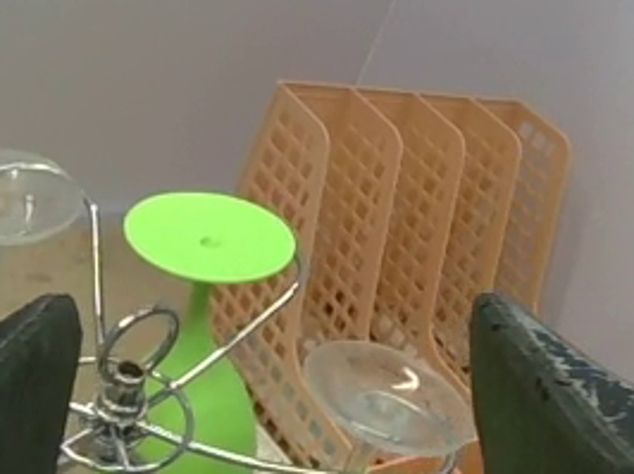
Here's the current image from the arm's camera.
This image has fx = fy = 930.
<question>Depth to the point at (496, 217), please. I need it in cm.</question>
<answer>Depth: 89.5 cm.</answer>
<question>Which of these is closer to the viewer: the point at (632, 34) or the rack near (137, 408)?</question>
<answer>The closer one is the rack near (137, 408).</answer>
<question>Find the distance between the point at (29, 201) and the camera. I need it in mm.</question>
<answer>About 379 mm.</answer>
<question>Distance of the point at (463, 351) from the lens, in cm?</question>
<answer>Maybe 95.5 cm.</answer>
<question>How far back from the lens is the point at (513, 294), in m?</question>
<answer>Close to 0.986 m.</answer>
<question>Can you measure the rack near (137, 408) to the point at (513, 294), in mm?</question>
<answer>I'd say 712 mm.</answer>
